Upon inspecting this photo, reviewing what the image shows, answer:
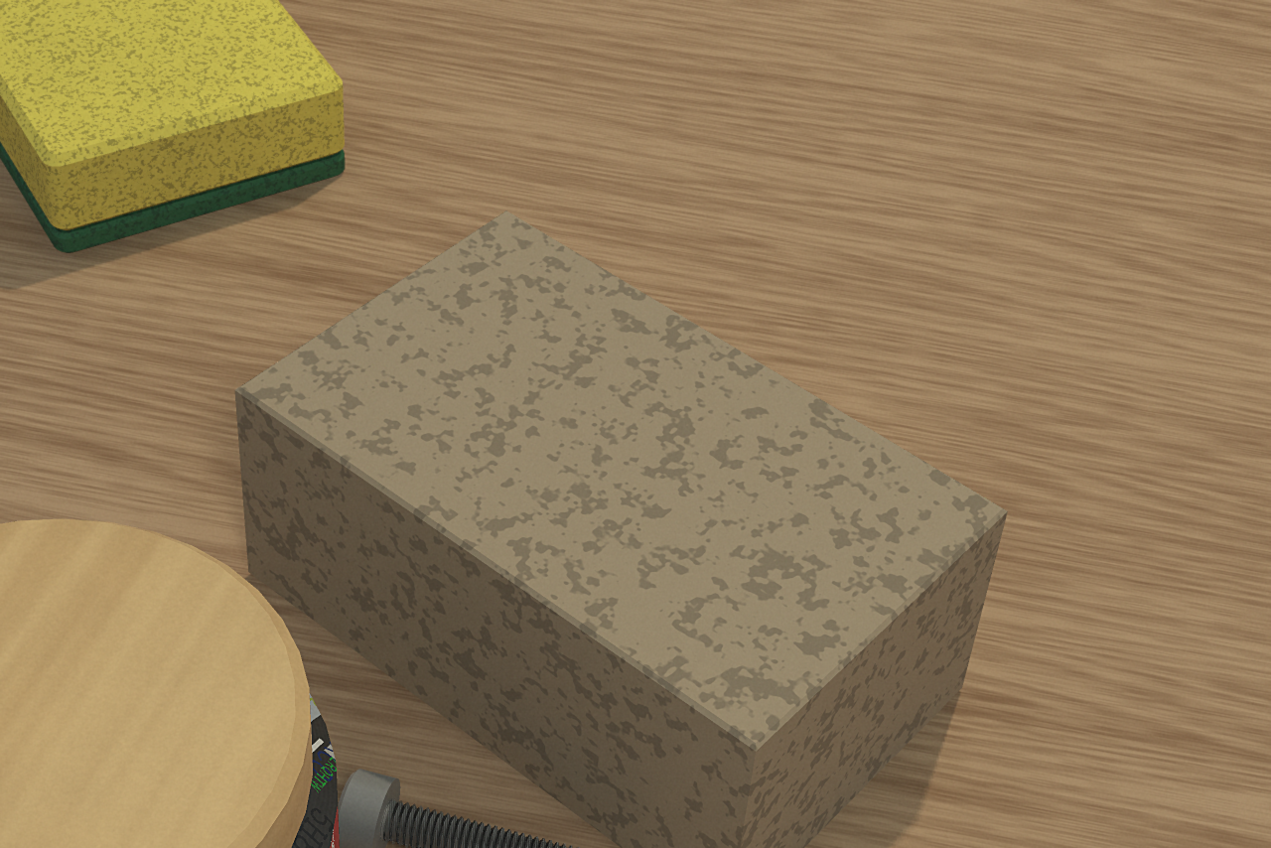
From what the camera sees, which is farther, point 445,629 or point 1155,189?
point 1155,189

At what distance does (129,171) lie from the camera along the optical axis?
1.717ft

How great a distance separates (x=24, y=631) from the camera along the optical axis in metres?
0.33

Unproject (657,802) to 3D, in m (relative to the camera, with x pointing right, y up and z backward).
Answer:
(0.004, -0.067, -0.404)

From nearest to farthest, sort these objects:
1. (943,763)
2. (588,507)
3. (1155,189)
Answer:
(588,507), (943,763), (1155,189)

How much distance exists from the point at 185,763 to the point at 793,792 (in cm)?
12.8

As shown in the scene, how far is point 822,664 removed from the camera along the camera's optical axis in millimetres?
388

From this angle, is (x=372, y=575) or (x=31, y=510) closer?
(x=372, y=575)

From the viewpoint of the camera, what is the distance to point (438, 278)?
454 millimetres

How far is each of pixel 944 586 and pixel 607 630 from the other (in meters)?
0.06

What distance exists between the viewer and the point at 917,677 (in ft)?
1.40

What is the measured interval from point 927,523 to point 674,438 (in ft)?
0.16

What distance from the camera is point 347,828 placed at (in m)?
0.41

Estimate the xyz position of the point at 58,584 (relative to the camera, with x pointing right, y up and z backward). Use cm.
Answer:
(-8.4, -2.3, -33.4)

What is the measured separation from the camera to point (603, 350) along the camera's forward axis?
0.44 m

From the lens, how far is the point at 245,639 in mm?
328

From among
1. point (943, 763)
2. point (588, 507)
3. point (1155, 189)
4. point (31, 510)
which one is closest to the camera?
point (588, 507)

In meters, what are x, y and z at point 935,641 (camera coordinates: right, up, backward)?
(0.056, -0.040, -0.424)

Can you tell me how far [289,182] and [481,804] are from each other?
18.7cm

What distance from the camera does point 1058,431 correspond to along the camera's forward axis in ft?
1.67

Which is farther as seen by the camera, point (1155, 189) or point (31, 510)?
point (1155, 189)

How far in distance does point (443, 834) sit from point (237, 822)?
107 mm
